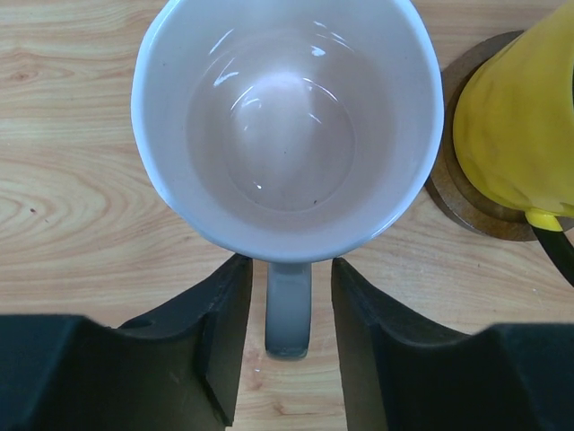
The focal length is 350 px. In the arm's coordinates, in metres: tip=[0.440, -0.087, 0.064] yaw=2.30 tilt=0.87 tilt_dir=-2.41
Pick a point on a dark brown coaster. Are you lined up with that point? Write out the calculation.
Dark brown coaster: pixel (467, 206)
Where the gripper would land if lowered vertically: (290, 262)
Error right in the image ≈ 0.092 m
Error up in the image ≈ 0.026 m
Image right, in the arm's axes = (cos(yaw), sin(yaw)) = (cos(2.30), sin(2.30)) = (-0.666, 0.746)
Image up, in the arm's axes = (-sin(yaw), cos(yaw)) = (-0.746, -0.666)
Move = error right × image right + error up × image up = 0.092 × (-0.666, 0.746) + 0.026 × (-0.746, -0.666) = (-0.081, 0.051) m
New position = tip + move = (0.440, -0.087) + (-0.081, 0.051) = (0.359, -0.036) m
Distance to move = √((-0.081)² + 0.051²) = 0.096 m
Lined up (within 0.02 m)? 0.096 ≥ 0.02, so no
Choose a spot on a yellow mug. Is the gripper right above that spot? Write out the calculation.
Yellow mug: pixel (513, 129)
Where the gripper would land if lowered vertically: (290, 262)
Error right in the image ≈ 0.080 m
Error up in the image ≈ 0.053 m
Image right, in the arm's axes = (cos(yaw), sin(yaw)) = (cos(2.30), sin(2.30)) = (-0.666, 0.746)
Image up, in the arm's axes = (-sin(yaw), cos(yaw)) = (-0.746, -0.666)
Move = error right × image right + error up × image up = 0.080 × (-0.666, 0.746) + 0.053 × (-0.746, -0.666) = (-0.093, 0.024) m
New position = tip + move = (0.440, -0.087) + (-0.093, 0.024) = (0.347, -0.063) m
Distance to move = √((-0.093)² + 0.024²) = 0.096 m
Lined up (within 0.02 m)? 0.096 ≥ 0.02, so no
